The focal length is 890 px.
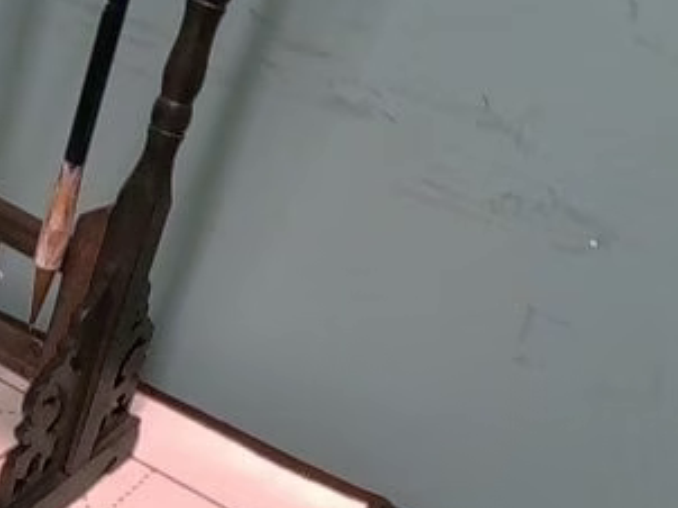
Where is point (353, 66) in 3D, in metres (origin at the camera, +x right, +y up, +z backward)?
(0.005, 0.075, -0.367)

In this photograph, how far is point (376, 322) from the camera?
390mm

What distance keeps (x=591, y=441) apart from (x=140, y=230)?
0.22 m

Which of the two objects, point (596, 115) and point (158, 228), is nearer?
point (158, 228)

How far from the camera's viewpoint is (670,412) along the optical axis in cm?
36.7

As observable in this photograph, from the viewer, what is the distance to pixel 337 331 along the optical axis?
39.5cm

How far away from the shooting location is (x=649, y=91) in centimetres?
34.3

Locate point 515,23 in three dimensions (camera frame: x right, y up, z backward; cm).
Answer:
(6.6, 8.7, -34.9)

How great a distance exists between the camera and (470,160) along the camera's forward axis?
0.36 meters

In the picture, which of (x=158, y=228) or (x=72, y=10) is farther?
(x=72, y=10)

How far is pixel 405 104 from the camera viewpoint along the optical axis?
0.37 m

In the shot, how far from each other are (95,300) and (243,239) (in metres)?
0.12

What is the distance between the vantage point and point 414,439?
398 mm

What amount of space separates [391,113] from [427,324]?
9.1 cm

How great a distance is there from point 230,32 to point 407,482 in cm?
21.3

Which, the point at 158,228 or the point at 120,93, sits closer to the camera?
the point at 158,228

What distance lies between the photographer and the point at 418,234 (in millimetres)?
377

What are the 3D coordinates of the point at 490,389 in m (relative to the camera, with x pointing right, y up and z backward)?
(0.065, -0.059, -0.384)

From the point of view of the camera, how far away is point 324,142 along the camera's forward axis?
14.86 inches

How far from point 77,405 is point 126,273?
0.167ft

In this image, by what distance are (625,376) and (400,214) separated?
0.12 m
